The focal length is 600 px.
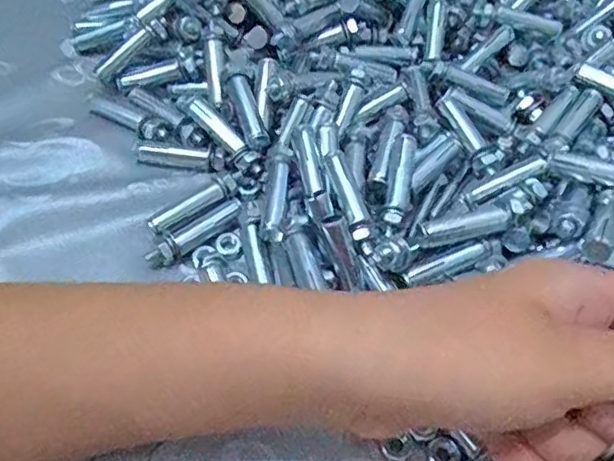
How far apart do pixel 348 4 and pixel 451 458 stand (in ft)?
0.862

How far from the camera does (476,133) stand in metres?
0.340

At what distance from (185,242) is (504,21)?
0.786 ft

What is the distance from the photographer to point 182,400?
0.214m

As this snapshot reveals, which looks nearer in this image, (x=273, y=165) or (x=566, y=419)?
(x=566, y=419)

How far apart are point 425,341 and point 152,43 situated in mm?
263

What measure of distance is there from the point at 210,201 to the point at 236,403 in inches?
4.88

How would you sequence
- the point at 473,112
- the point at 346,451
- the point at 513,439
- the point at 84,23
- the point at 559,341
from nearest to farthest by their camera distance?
the point at 559,341 < the point at 513,439 < the point at 346,451 < the point at 473,112 < the point at 84,23

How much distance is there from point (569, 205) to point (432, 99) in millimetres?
97

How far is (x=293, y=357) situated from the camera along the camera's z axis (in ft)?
0.618

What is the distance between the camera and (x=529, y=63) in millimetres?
378

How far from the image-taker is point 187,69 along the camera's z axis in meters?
0.341

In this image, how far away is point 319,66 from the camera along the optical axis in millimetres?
342

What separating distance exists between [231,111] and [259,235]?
79 mm

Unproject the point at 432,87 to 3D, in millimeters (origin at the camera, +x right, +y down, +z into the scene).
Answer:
(71, -81, 344)

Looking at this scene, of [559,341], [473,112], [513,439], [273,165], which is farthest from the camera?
[473,112]

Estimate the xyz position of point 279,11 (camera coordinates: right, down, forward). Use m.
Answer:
(-0.016, -0.127, 0.347)

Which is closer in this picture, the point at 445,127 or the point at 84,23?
the point at 445,127

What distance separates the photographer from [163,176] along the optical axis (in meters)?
0.319

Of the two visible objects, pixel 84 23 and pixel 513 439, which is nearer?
pixel 513 439

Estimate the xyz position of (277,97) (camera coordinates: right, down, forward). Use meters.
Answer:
(-0.016, -0.071, 0.319)

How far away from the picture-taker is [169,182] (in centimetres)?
31.5

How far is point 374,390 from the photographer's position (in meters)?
0.178
